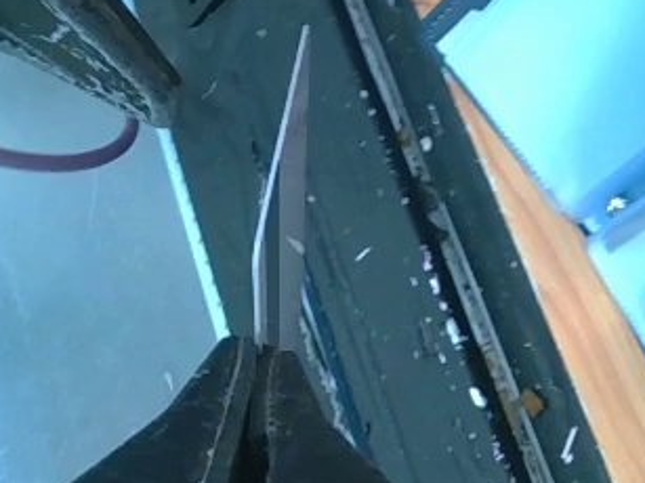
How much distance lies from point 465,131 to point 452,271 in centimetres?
4.9

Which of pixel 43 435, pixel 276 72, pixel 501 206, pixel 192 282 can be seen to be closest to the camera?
pixel 501 206

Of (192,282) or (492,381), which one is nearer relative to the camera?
(492,381)

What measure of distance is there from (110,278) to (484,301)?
24.3 centimetres

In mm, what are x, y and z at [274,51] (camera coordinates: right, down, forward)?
(-20, -80, 379)

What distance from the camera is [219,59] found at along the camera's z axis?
15.85 inches

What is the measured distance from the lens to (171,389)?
43.9cm

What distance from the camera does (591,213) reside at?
0.839ft

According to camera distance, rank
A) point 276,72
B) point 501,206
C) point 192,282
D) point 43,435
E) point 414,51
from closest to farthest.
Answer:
point 501,206 → point 414,51 → point 276,72 → point 192,282 → point 43,435

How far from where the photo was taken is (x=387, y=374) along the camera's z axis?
1.095ft

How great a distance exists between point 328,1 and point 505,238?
0.123 metres

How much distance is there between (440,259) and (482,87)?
75 mm

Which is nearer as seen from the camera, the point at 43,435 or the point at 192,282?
the point at 192,282

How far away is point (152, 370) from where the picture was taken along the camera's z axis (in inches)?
17.81

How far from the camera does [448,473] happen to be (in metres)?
0.314

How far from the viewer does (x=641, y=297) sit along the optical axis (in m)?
0.245

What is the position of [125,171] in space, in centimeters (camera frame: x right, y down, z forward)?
(-10.3, -3.7, 46.9)

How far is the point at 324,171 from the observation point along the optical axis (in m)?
0.359

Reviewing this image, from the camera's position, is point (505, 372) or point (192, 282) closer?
point (505, 372)

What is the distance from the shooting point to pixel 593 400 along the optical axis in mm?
270

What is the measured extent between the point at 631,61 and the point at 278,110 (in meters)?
0.171

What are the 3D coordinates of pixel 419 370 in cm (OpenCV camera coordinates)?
(3.4, 4.6, 32.3)

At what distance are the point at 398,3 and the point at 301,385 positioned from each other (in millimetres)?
237
